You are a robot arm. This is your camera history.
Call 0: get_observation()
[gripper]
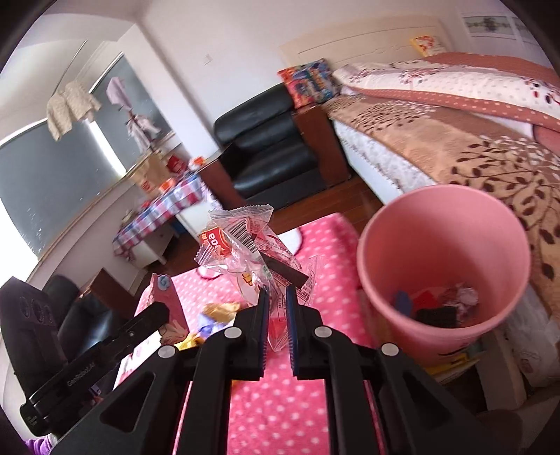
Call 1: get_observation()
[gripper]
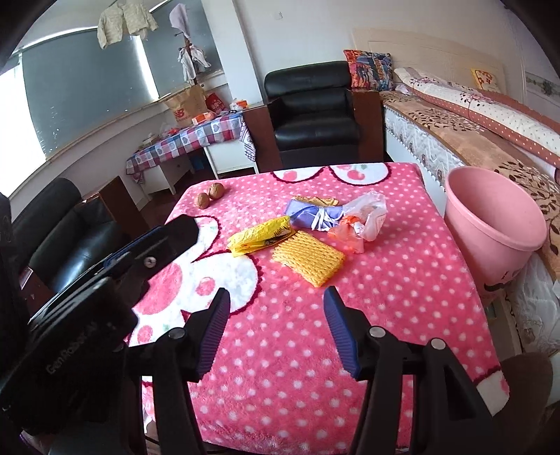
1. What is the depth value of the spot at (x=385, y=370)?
about 5.4 cm
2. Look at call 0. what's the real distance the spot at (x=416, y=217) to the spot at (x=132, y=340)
about 36.6 cm
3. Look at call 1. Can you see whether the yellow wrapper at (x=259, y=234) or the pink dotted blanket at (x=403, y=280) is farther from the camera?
the yellow wrapper
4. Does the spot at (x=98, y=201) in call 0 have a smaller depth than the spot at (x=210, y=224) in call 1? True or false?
false
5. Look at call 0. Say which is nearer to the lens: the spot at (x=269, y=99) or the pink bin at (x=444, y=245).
the pink bin at (x=444, y=245)
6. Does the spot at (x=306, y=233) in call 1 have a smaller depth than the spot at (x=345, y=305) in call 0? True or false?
false
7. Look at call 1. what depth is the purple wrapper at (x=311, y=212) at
about 29.2 cm
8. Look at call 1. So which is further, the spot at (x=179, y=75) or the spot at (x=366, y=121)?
the spot at (x=179, y=75)
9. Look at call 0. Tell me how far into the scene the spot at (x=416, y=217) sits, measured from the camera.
about 27.5 cm
